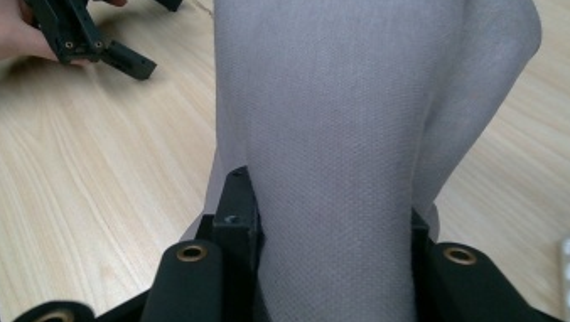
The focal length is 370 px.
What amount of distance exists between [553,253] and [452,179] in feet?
0.221

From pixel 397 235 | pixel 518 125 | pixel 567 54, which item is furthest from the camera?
pixel 567 54

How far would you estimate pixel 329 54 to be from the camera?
0.079m

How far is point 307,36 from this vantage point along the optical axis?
0.266ft

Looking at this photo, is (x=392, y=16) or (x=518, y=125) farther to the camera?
(x=518, y=125)

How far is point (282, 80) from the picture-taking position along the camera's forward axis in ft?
0.262

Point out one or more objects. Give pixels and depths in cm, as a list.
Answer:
- grey cloth [358, 98]: 7.5 cm

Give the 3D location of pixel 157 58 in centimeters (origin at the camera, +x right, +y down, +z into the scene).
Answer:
(-12.0, -9.7, 34.1)

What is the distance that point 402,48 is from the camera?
0.248 ft

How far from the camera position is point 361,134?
7.4 centimetres

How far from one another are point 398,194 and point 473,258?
1.8 cm

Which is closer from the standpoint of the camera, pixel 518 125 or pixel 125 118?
pixel 518 125

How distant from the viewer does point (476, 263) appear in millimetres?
68

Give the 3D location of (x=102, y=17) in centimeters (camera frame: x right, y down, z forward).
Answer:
(-19.6, -15.4, 38.4)

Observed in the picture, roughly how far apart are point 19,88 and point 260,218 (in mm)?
374

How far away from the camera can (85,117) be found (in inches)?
12.27

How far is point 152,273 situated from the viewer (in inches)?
9.13

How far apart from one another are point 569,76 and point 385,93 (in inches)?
11.12
